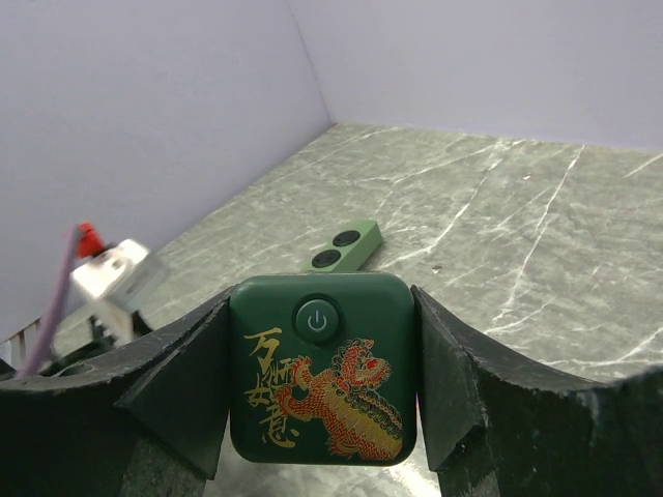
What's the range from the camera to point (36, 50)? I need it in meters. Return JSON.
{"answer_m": 0.617}
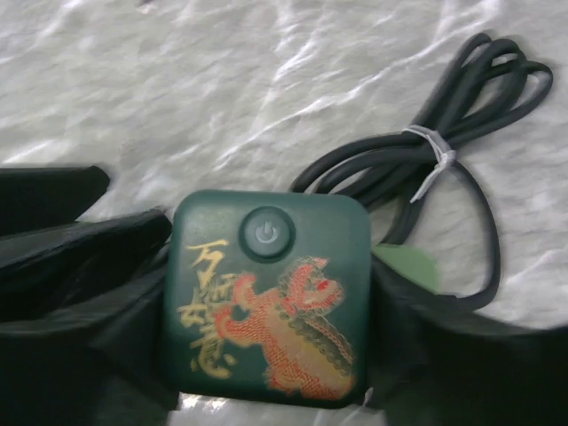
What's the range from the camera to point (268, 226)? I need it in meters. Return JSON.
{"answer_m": 0.094}
